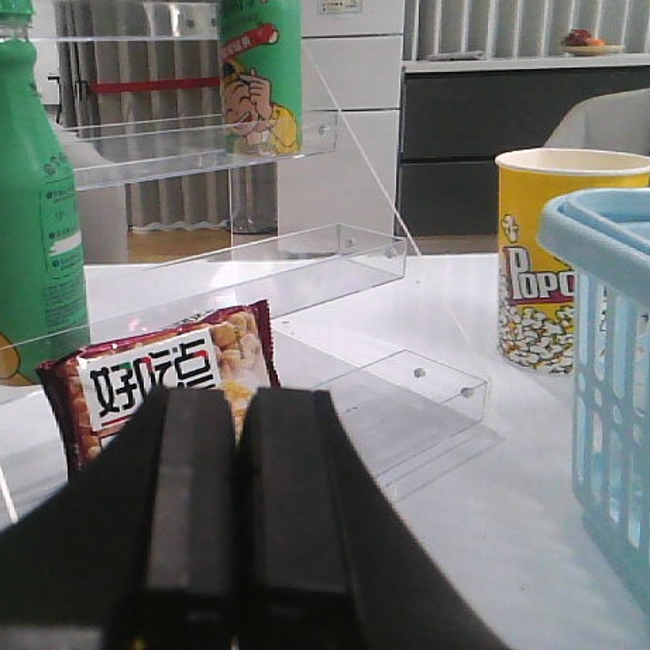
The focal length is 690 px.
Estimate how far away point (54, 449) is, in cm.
50.8
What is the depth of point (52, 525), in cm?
7.7
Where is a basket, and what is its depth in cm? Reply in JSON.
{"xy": [636, 382], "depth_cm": 32.6}
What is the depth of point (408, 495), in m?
0.44
